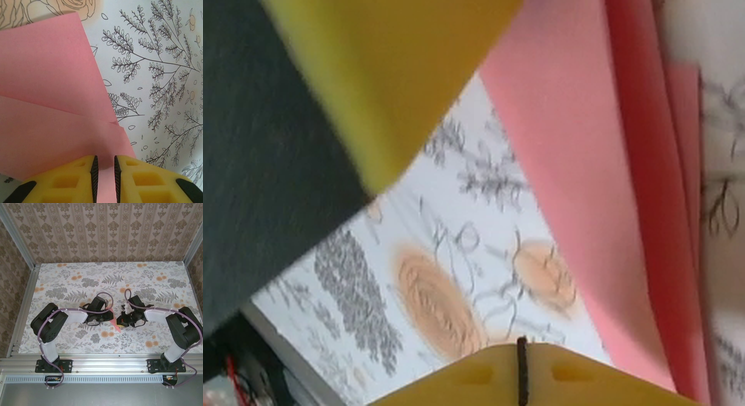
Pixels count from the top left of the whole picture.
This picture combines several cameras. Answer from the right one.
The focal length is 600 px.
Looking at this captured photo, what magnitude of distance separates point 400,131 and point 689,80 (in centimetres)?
4.2

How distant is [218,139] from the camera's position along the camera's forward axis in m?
0.070

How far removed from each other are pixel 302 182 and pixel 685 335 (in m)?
0.068

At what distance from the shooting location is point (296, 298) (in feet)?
0.962

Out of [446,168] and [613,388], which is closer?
[613,388]

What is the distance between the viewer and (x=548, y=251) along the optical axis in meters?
0.127

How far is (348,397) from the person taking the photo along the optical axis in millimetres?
294

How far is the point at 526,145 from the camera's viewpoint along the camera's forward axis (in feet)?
0.370

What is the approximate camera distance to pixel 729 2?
7.4cm

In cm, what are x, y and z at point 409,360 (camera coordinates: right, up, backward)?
(-2.1, -5.3, -21.4)

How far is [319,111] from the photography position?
0.069 metres

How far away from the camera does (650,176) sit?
93mm

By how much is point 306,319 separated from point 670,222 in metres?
0.232

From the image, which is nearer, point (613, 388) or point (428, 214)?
point (613, 388)

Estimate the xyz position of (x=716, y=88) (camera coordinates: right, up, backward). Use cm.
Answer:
(3.4, 1.6, -8.1)
